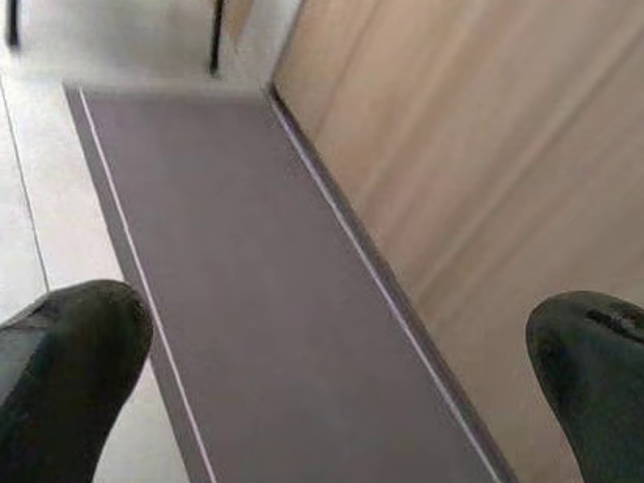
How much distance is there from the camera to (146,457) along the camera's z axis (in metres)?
0.791

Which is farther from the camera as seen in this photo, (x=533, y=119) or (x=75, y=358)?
(x=533, y=119)

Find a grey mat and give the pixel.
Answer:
(300, 393)

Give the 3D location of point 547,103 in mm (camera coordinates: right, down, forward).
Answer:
(334, -204, 964)

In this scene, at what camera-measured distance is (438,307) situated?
3.976 feet

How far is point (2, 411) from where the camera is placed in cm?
6.2

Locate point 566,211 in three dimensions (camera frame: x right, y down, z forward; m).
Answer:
(0.360, -0.044, 0.962)

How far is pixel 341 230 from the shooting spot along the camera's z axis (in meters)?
1.252

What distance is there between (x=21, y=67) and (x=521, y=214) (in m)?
0.911

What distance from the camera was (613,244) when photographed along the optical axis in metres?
0.913

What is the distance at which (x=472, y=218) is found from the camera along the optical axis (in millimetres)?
1114

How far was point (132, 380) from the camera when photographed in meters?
0.101

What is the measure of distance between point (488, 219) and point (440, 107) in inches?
8.63

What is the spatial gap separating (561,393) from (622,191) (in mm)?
887

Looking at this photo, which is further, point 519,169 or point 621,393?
point 519,169

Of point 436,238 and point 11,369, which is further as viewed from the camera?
point 436,238

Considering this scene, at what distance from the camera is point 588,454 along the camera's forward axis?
0.292 feet

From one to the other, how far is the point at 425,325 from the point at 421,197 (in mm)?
244
